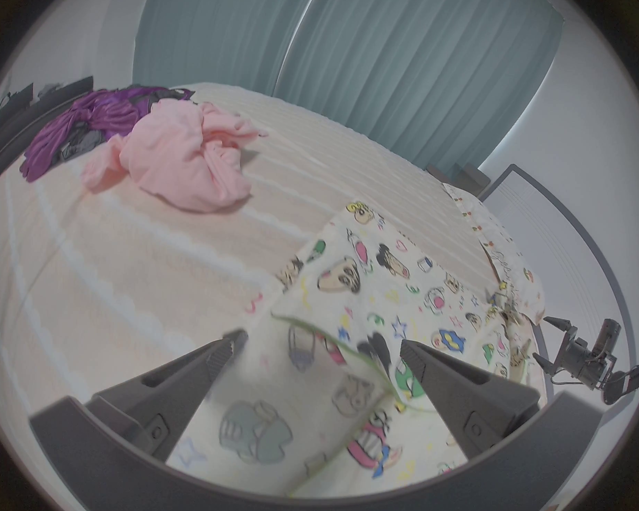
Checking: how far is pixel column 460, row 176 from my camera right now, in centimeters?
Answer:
114cm.
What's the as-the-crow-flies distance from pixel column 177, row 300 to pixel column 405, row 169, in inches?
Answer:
34in.
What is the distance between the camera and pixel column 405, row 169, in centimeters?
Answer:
70cm.
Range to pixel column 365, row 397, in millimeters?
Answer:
119mm.
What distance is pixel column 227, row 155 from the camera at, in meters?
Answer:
0.19m.
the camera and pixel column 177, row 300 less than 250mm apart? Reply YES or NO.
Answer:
YES.
